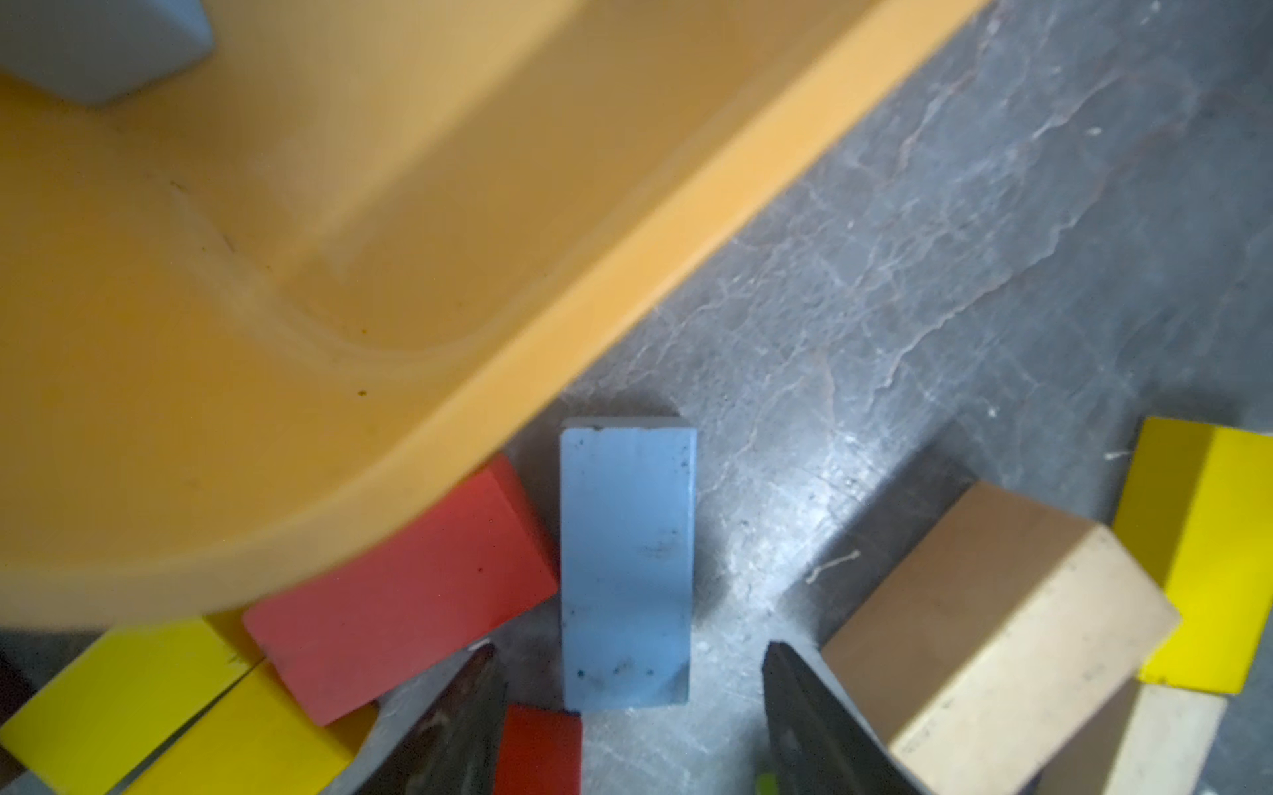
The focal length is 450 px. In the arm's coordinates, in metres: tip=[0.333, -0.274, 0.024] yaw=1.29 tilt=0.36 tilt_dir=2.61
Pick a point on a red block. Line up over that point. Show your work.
Red block: at (400, 592)
Going straight down, the gripper lands at: (632, 646)
Gap right in the image ≈ -0.048 m
Gap up in the image ≈ 0.013 m
Image right, in the arm's axes = (cos(yaw), sin(yaw)) = (cos(1.29), sin(1.29)) = (0.277, 0.961)
Image up, in the arm's axes = (-sin(yaw), cos(yaw)) = (-0.961, 0.277)
Move = gap right × image right + gap up × image up = -0.048 × (0.277, 0.961) + 0.013 × (-0.961, 0.277) = (-0.026, -0.043) m
New position = tip + move = (0.333, -0.274) + (-0.026, -0.043) = (0.307, -0.317) m
Distance to move = √((-0.026)² + (-0.043)²) = 0.050 m
Lined up before moving (within 0.02 m)? 0.050 ≥ 0.02, so no
